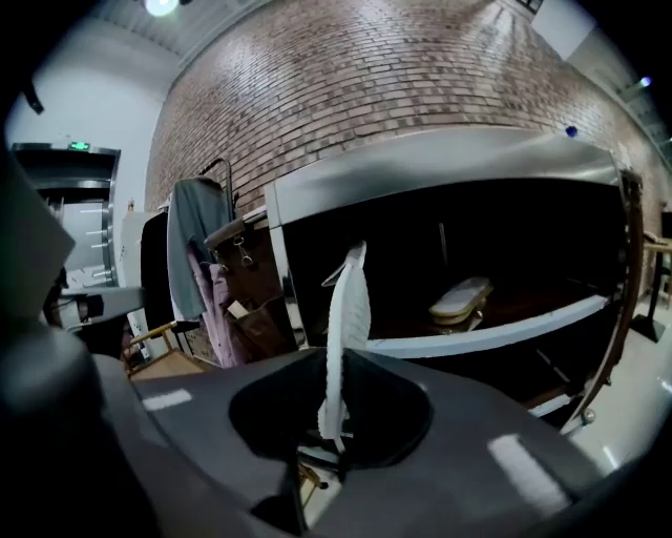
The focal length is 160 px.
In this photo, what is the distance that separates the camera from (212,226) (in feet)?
1.87

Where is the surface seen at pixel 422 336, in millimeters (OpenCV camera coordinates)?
(149, 120, 246)

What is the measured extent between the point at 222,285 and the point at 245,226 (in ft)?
1.20

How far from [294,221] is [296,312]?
0.15m

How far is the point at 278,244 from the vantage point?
0.24 meters

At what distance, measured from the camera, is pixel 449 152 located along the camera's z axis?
0.472 feet

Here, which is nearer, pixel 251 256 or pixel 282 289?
pixel 282 289

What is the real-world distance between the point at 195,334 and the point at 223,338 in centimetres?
143.4

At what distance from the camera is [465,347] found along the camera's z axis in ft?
0.64

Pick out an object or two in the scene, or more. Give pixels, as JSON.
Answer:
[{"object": "slipper", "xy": [347, 314]}, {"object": "cart shelf", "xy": [503, 332]}]

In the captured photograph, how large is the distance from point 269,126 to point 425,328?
1.17 metres

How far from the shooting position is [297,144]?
67.2 cm

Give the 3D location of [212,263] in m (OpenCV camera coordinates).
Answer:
(-0.492, -0.019, 0.528)

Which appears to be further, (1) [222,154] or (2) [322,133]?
(1) [222,154]

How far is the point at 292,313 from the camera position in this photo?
0.26 m

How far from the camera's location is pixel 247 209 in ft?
2.66

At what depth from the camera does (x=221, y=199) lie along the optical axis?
2.139 feet

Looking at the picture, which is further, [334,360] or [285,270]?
[285,270]
